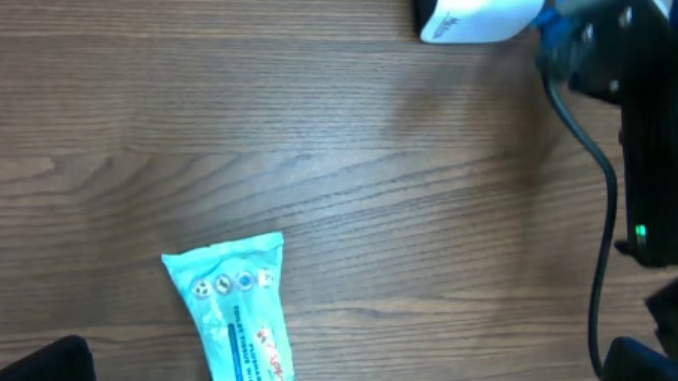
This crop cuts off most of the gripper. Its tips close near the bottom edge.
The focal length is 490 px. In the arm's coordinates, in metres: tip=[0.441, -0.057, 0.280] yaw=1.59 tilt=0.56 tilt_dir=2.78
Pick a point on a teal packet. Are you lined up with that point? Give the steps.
Teal packet: at (226, 274)
Going straight down, the gripper lands at: (255, 259)
Error right in the picture ≈ -0.021 m
Error up in the picture ≈ -0.011 m
Picture right, in the arm's axes = (cos(yaw), sin(yaw)) = (cos(1.59), sin(1.59)) = (-0.019, 1.000)
Picture up, in the arm's axes = (-sin(yaw), cos(yaw)) = (-1.000, -0.019)
Move = error right × picture right + error up × picture up = -0.021 × (-0.019, 1.000) + (-0.011) × (-1.000, -0.019) = (0.011, -0.021) m
Goal = tip + move = (0.441, -0.057) + (0.011, -0.021) = (0.452, -0.078) m
Distance to move = √(0.011² + (-0.021)²) = 0.024 m
Lined up (within 0.02 m)? 0.024 ≥ 0.02, so no
